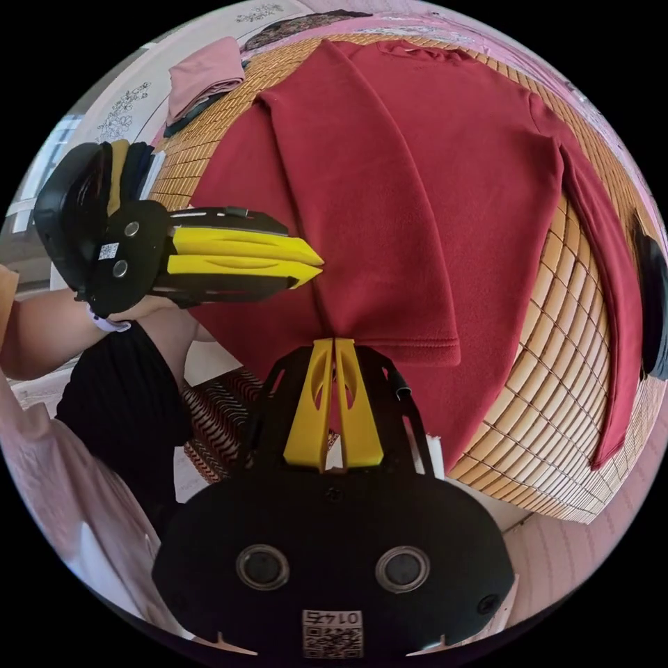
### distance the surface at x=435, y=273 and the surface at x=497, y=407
0.145 metres

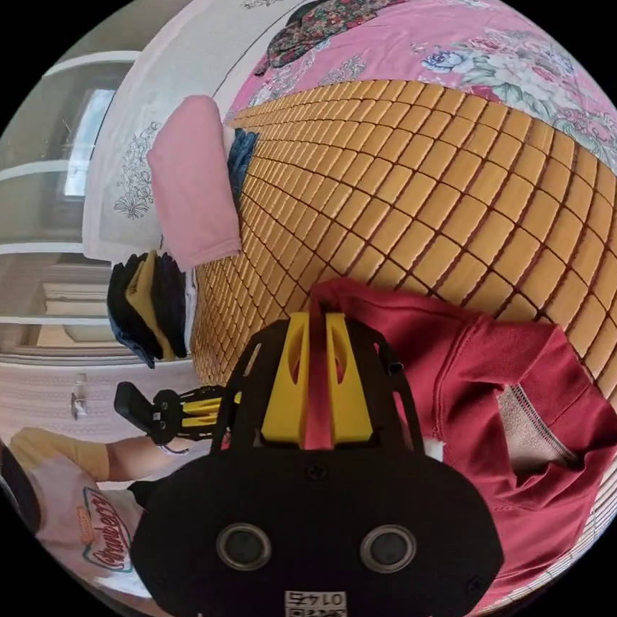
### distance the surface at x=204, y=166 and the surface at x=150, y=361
0.617 metres

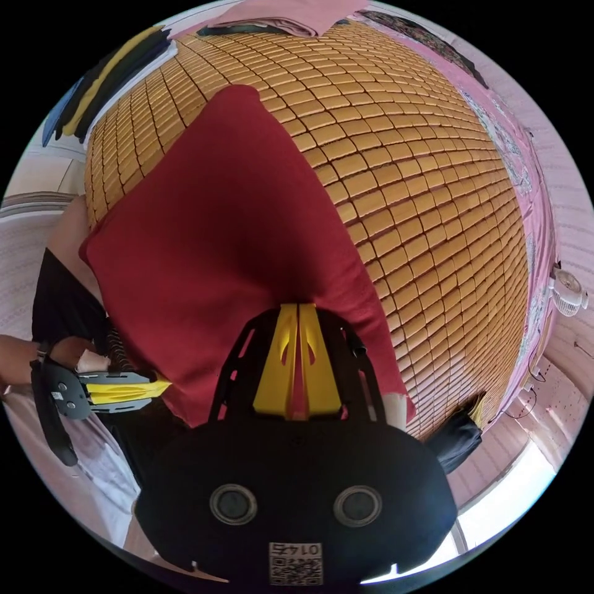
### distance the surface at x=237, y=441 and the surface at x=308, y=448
0.022 metres

